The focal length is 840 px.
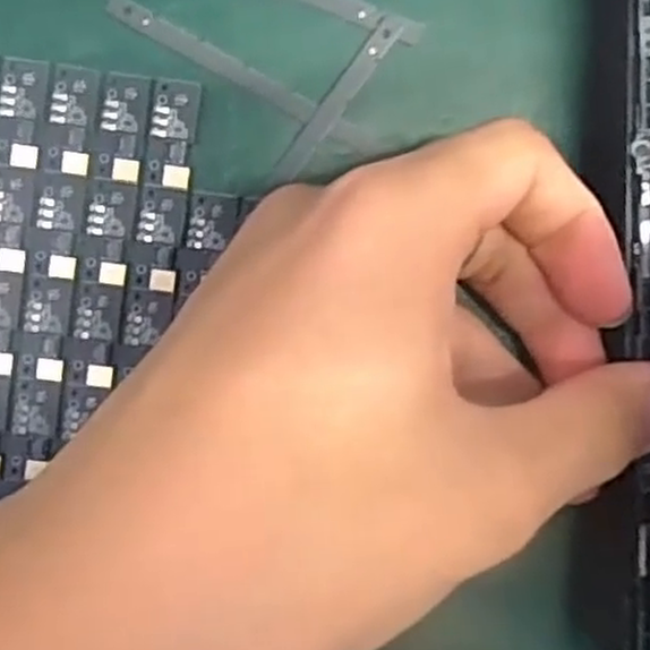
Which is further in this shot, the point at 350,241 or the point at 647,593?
the point at 647,593

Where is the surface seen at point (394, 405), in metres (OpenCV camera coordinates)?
(0.011, 0.013, 0.142)

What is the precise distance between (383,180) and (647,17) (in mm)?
80

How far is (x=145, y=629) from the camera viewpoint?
128mm

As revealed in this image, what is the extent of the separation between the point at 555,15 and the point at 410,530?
13.8 cm

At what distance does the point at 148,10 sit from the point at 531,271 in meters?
0.11

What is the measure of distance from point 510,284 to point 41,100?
11.9 centimetres

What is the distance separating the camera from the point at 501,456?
149 millimetres

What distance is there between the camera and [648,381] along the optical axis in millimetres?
180

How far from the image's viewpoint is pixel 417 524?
5.55 inches

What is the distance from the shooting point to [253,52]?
0.661 feet

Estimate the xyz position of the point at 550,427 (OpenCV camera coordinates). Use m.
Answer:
(0.041, 0.019, 0.160)

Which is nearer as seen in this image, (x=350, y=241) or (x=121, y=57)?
(x=350, y=241)

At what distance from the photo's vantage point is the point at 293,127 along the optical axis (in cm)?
20.4

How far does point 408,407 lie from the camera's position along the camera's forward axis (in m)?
0.14

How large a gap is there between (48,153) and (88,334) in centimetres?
4.5

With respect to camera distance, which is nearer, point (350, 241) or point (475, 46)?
point (350, 241)

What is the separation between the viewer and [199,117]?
0.20m

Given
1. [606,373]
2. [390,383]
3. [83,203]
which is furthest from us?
[83,203]

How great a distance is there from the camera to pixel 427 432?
14.4 centimetres

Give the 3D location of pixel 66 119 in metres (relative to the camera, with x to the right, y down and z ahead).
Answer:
(-0.062, -0.050, 0.198)

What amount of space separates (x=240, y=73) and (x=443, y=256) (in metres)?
0.08

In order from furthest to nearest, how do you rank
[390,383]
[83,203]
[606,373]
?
[83,203]
[606,373]
[390,383]
